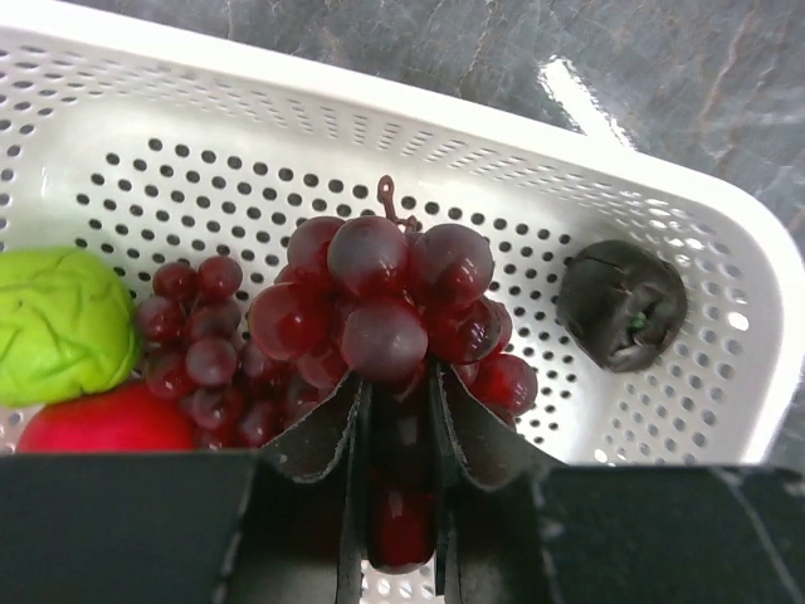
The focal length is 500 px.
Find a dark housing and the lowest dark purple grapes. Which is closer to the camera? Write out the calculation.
Dark housing: at (126, 529), depth ≈ 3.0 cm
Lowest dark purple grapes: at (377, 307), depth ≈ 12.3 cm
Compare the depths: 3.0 < 12.3
Answer: dark housing
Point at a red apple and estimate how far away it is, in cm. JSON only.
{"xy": [107, 423], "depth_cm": 20.4}
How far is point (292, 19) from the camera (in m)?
0.218
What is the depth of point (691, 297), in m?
0.227
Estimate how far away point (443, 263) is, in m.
0.127
